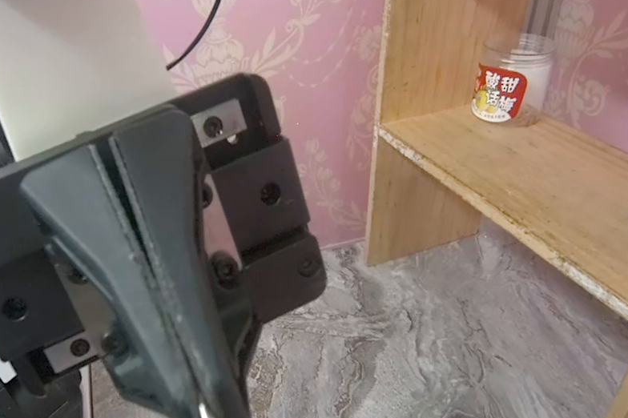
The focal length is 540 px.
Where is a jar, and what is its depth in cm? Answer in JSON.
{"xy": [517, 68], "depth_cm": 63.1}
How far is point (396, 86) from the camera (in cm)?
66.6
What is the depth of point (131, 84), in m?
0.146
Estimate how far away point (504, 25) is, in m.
0.671
